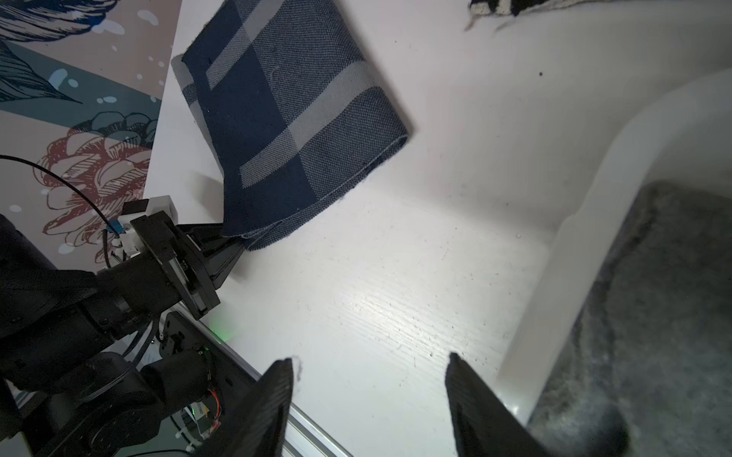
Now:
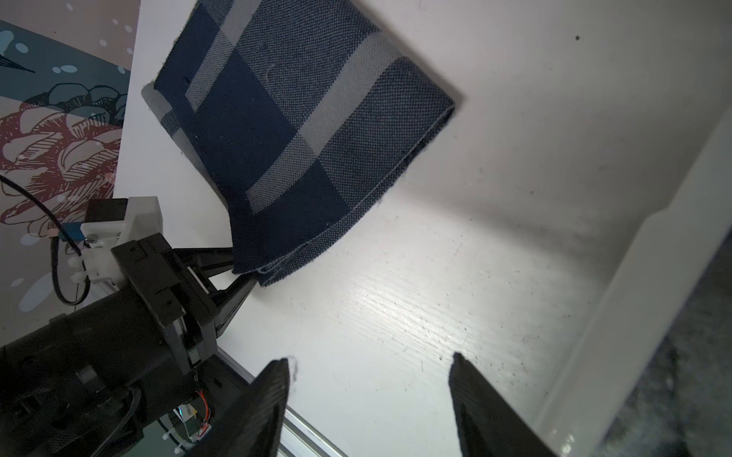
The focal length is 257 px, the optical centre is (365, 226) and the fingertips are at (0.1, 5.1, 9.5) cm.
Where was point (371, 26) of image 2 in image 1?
[357, 55]
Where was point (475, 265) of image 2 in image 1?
[460, 269]
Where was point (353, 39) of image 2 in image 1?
[341, 63]
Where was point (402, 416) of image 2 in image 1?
[398, 410]
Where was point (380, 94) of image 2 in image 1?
[352, 112]
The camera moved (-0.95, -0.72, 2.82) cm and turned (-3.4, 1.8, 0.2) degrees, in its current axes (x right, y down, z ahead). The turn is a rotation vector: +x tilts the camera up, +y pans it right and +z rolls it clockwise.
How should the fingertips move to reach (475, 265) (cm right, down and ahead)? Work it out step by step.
Same point in image 1: (460, 269)
Lens distortion: small
Corrected for the turn = (460, 269) rotated by (3.4, -1.8, -0.2) degrees = (450, 253)
Disparity in x = 450 - 475 = -25 px
Pixels from centre = 450 - 365 = 85 px
Depth = (focal length × move right - pixels from centre × move ahead) / disparity = (257 × (-0.95) - 85 × 2.82) / (-25) = (-244.15 - 239.7) / (-25) = -483.85 / (-25) = 19.4 cm
Right of the camera = (x - centre x) × depth / focal length = (475 - 365) × 19.4 / 257 = 8.3 cm
Down from the camera = (y - centre y) × depth / focal length = (265 - 226) × 19.4 / 257 = 2.9 cm
From the fingertips = (right, down, depth) - fingertips = (8.3, 2.9, 19.4) - (0.1, 5.1, 9.5) = (8.2, -2.2, 9.9) cm
Between the fingers? no
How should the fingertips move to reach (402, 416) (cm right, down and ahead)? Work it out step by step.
Same point in image 1: (398, 410)
Lens distortion: small
Corrected for the turn = (398, 410) rotated by (3.4, -1.8, -0.2) degrees = (389, 387)
Disparity in y = 387 - 416 = -29 px
Pixels from centre = 387 - 226 = 161 px
Depth = (focal length × move down - pixels from centre × move ahead) / disparity = (257 × (-0.72) - 161 × 2.82) / (-29) = (-185.04 - 454.02) / (-29) = -639.06 / (-29) = 22.0 cm
Right of the camera ≈ 3.2 cm
Down from the camera ≈ 15.2 cm
From the fingertips = (right, down, depth) - fingertips = (3.2, 15.2, 22.0) - (0.1, 5.1, 9.5) = (3.1, 10.1, 12.5) cm
Between the fingers? no
